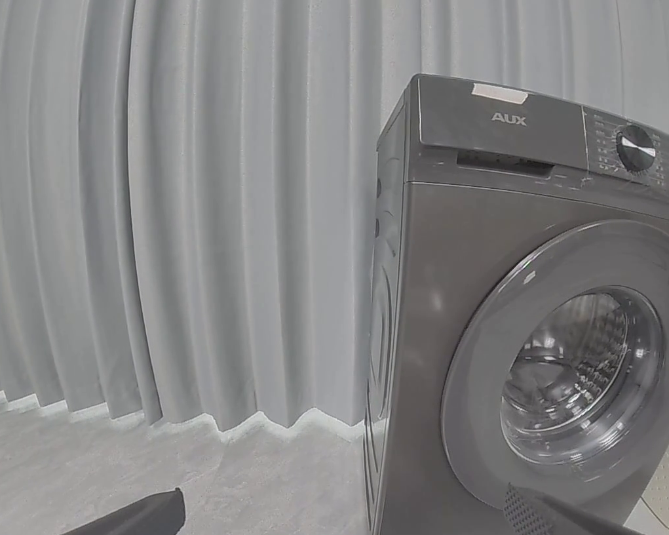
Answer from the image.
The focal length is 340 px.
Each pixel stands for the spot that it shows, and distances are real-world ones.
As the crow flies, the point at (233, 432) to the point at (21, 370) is 90.4 cm.
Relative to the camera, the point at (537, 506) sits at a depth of 6.9 cm.
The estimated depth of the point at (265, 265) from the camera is 91.5 cm.
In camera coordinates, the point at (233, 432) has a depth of 98.5 cm.
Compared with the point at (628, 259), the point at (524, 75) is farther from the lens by 45.0 cm.
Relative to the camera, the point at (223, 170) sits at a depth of 88.8 cm.
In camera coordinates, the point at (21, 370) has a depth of 98.6 cm.
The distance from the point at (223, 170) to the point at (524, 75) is 86.9 cm.
